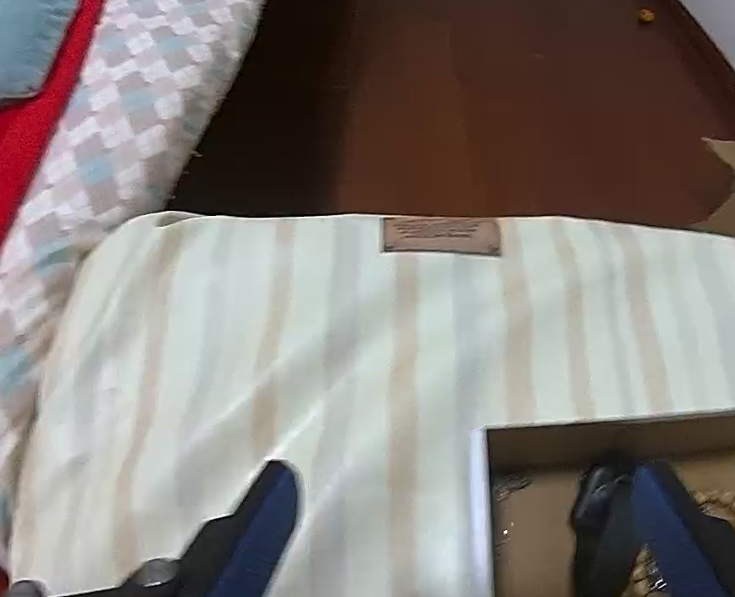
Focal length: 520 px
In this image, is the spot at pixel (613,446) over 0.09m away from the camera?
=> Yep.
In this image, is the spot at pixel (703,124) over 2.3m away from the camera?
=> Nope.
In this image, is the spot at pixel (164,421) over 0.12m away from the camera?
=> Yep.
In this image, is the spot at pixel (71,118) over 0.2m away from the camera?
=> Yep.
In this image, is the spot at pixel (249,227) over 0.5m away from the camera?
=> Nope.
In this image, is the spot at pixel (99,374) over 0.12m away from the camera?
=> Yep.
